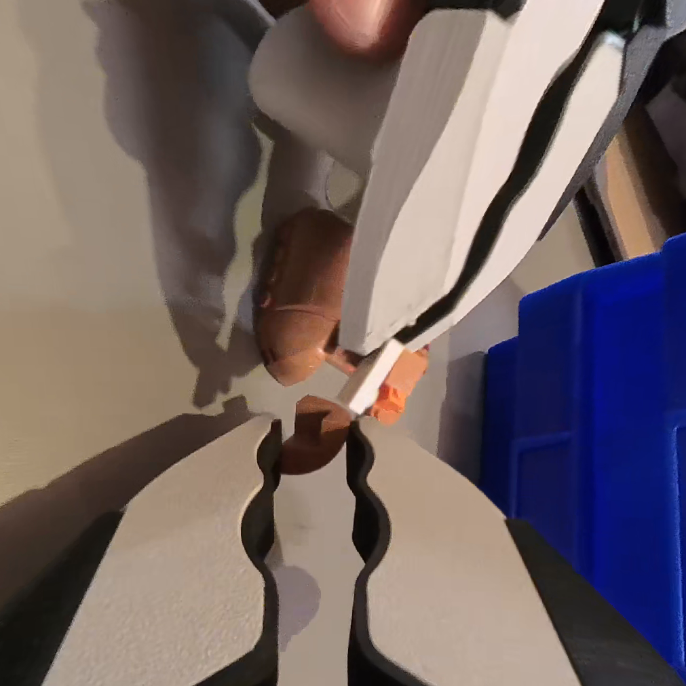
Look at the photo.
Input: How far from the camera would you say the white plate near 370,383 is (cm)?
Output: approximately 11.0 cm
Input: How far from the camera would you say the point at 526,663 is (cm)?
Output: approximately 6.5 cm
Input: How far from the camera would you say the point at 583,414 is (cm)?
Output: approximately 19.7 cm
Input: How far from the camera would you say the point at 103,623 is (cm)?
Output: approximately 6.6 cm
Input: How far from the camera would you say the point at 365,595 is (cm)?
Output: approximately 7.4 cm
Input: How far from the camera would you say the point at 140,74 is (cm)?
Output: approximately 16.6 cm
